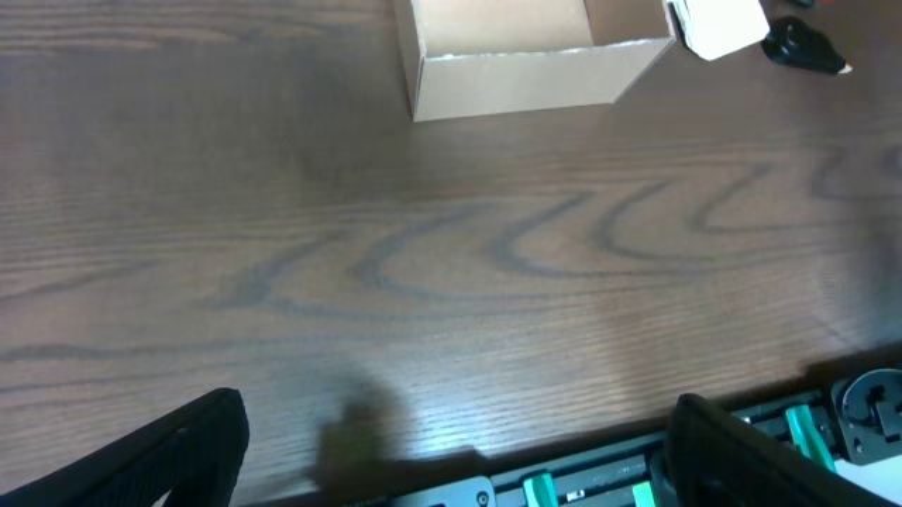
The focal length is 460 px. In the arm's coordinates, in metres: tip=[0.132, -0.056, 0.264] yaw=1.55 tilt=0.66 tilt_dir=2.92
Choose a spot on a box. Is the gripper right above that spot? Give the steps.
Box: pixel (502, 55)
Going straight down, the gripper lands at: (399, 359)
Offset right in the image ≈ 0.058 m
Offset up in the image ≈ 0.205 m
Image right, in the arm's axes = (cos(yaw), sin(yaw)) = (cos(1.55), sin(1.55)) = (0.021, 1.000)
Image up, in the arm's axes = (-sin(yaw), cos(yaw)) = (-1.000, 0.021)
Move = offset right * image right + offset up * image up = 0.058 * (0.021, 1.000) + 0.205 * (-1.000, 0.021) = (-0.204, 0.062) m
New position = tip + move = (0.132, -0.056) + (-0.204, 0.062) = (-0.072, 0.006) m
Length of the move = sqrt((-0.204)^2 + 0.062^2) = 0.213 m
Lined up (within 0.02 m)? 0.213 >= 0.02, so no
